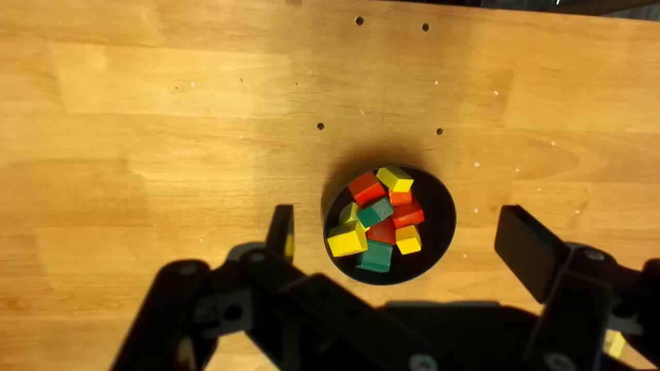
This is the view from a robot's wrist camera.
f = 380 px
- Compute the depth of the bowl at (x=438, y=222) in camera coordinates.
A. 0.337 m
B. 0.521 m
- B
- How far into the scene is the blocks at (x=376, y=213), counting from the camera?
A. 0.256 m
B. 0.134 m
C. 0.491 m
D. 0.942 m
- C
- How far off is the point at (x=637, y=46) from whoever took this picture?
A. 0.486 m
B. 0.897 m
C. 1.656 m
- A
